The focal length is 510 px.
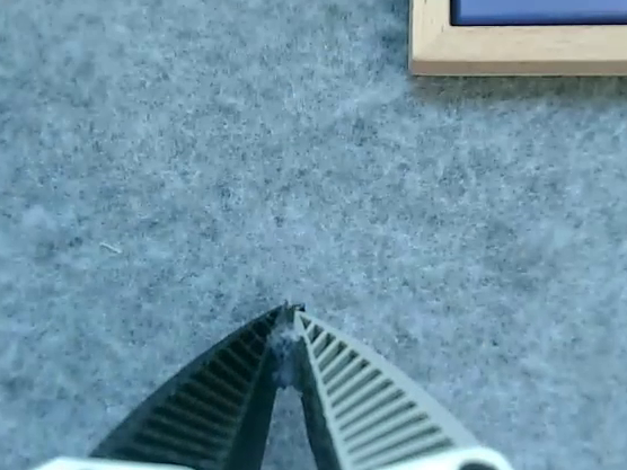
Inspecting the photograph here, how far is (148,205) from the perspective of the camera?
0.448 ft

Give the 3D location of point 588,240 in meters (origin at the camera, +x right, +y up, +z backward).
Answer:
(0.069, -0.001, -0.128)

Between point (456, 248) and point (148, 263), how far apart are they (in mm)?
80

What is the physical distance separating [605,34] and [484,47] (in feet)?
0.099

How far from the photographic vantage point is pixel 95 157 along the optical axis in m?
0.139

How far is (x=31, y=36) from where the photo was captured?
144mm

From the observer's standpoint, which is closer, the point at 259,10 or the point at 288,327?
the point at 288,327

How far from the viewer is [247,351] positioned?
111 millimetres

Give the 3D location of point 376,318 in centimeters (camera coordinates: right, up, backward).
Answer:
(1.6, -2.1, -13.0)

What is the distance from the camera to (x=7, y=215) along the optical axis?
0.139m

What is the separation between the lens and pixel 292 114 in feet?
0.448

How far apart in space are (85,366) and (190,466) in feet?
0.219

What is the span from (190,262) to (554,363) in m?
0.096

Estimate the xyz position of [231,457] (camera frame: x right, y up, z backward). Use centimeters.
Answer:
(-1.4, -3.7, -8.4)

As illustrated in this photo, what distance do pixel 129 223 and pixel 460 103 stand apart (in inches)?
3.67

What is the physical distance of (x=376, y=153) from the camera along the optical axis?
13.4 cm

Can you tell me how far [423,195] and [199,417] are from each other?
0.077 metres

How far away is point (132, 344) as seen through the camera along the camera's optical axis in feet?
0.437

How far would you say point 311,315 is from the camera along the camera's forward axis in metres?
0.131
